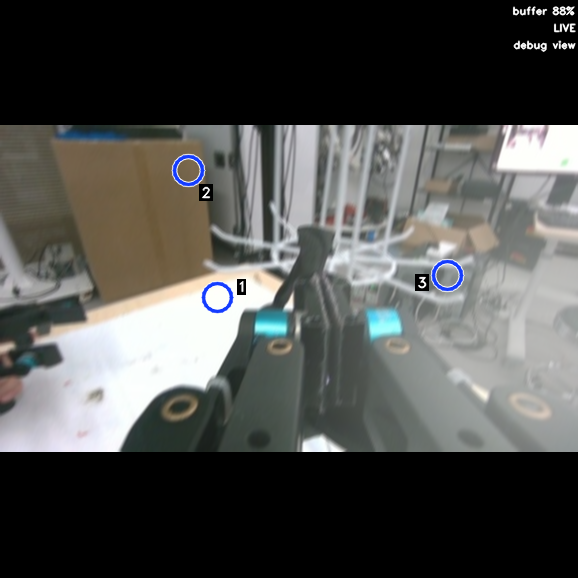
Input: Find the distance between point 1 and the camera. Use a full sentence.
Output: From the lens, point 1 is about 0.59 m away.
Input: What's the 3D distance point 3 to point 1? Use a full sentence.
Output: A straight line from point 3 to point 1 would be 1.42 m long.
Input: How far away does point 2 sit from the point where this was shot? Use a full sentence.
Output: The distance from the camera to point 2 is 1.81 m.
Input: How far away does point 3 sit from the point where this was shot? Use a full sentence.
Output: Point 3 is at a depth of 1.60 m.
